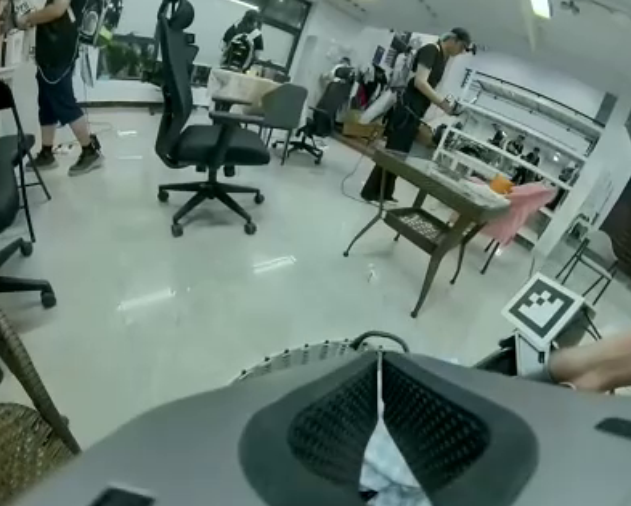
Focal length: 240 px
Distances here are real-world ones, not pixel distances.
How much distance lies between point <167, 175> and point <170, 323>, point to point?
about 52.4 inches
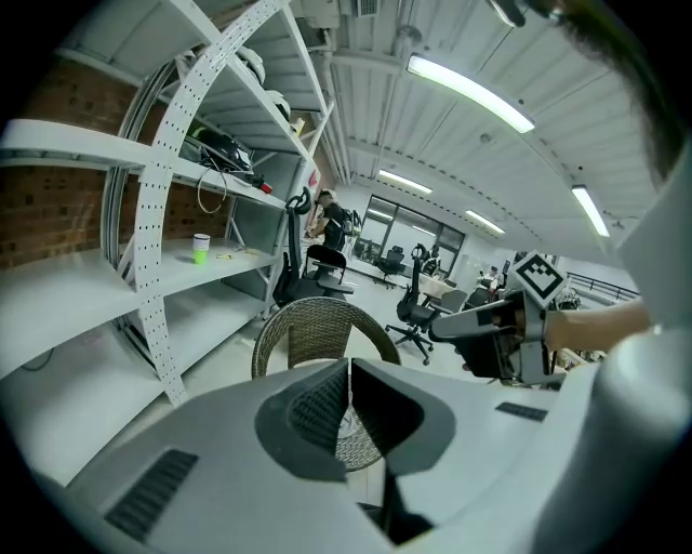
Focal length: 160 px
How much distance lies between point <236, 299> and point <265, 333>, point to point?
about 41.8 inches
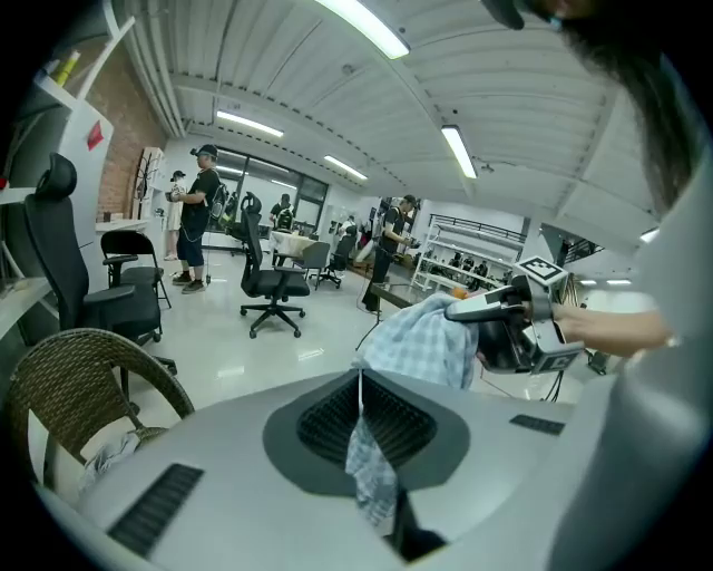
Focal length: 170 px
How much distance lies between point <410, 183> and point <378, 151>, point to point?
about 58.9 inches
